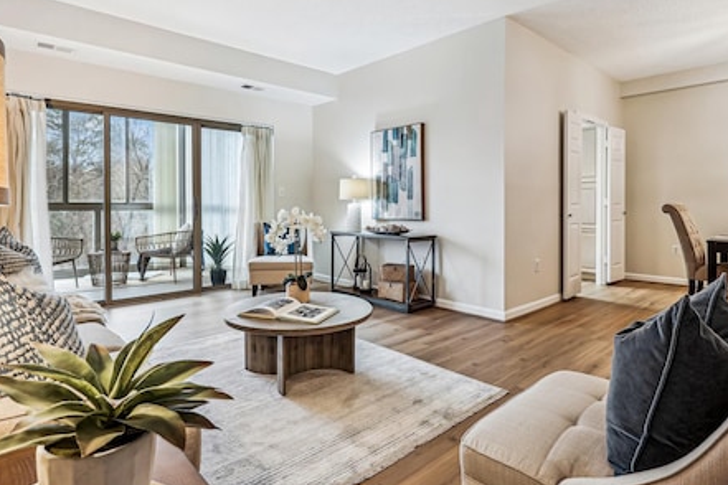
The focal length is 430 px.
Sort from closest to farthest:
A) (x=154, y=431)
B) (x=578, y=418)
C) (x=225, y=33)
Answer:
(x=154, y=431)
(x=578, y=418)
(x=225, y=33)

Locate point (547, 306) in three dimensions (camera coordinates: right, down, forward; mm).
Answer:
(1905, 636, 4543)

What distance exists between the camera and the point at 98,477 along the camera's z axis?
602 millimetres

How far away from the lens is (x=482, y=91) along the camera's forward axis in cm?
398

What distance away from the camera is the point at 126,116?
4647 millimetres

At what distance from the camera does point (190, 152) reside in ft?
16.9

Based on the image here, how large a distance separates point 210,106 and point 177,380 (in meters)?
5.03

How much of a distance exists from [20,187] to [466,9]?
4.33 m

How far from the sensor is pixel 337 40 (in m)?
4.37

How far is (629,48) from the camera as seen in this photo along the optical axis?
4.54 meters

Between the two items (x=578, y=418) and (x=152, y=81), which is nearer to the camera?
(x=578, y=418)

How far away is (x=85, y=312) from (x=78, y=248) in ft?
7.86

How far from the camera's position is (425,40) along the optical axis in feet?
14.3

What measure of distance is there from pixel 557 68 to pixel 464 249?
2.24 meters

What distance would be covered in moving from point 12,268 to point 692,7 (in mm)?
5325

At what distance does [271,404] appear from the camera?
7.93 feet

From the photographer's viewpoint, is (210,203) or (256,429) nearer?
(256,429)

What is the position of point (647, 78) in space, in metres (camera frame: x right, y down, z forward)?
(3.86, -2.25, 5.65)

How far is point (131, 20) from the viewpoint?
389 centimetres

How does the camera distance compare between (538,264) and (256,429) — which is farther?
(538,264)

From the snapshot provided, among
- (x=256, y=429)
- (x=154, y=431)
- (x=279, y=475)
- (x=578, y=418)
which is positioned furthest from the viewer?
(x=256, y=429)

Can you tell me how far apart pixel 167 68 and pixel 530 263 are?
13.7 ft

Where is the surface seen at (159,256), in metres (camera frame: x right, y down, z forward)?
(-2.37, 0.14, 5.14)
